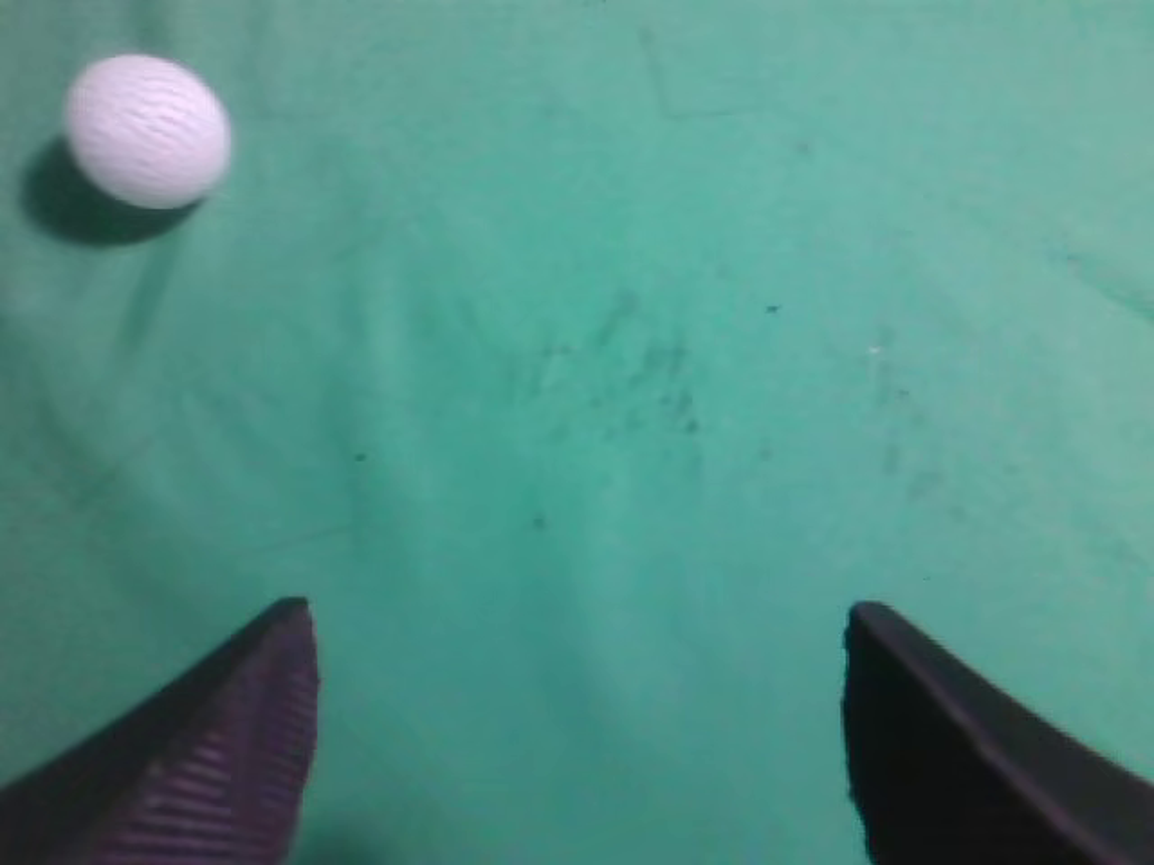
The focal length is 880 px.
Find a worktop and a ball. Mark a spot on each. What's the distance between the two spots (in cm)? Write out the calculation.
Worktop: at (723, 363), depth: about 26.1 cm
Ball: at (146, 130), depth: about 23.0 cm
Difference in the image plane: about 16.5 cm
Depth difference = 26.1 - 23.0 = 3.1 cm
Distance = sqrt(difference in the image plane^2 + depth difference^2) = sqrt(16.5^2 + 3.1^2) = 16.8 cm
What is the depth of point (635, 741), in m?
0.235
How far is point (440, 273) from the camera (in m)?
0.265
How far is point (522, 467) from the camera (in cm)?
25.2
